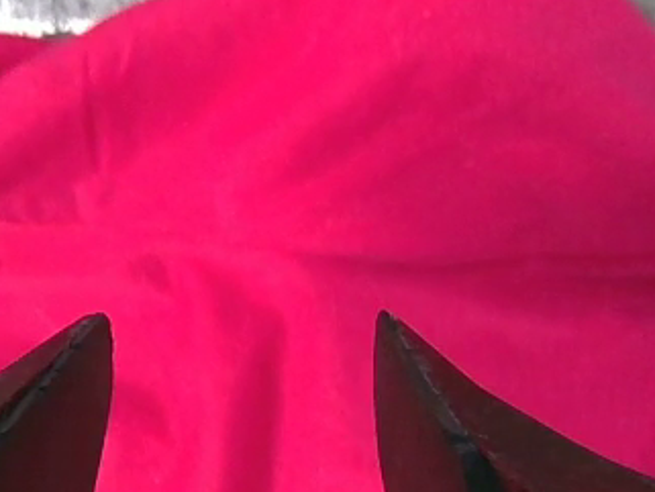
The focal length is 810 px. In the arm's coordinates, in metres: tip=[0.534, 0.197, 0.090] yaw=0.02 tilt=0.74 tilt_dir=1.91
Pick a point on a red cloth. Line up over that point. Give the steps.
Red cloth: at (417, 115)
Spot straight below the gripper: (311, 269)
Error right in the image ≈ 0.027 m
Error up in the image ≈ 0.039 m
Image right, in the arm's axes = (cos(yaw), sin(yaw)) = (cos(0.02), sin(0.02)) = (1.000, 0.020)
Image up, in the arm's axes = (-sin(yaw), cos(yaw)) = (-0.020, 1.000)
Move = error right × image right + error up × image up = 0.027 × (1.000, 0.020) + 0.039 × (-0.020, 1.000) = (0.026, 0.040) m
Goal = tip + move = (0.534, 0.197) + (0.026, 0.040) = (0.560, 0.237) m
Length of the move = √(0.026² + 0.040²) = 0.048 m
Lined up before the move (within 0.02 m)? 0.048 ≥ 0.02, so no
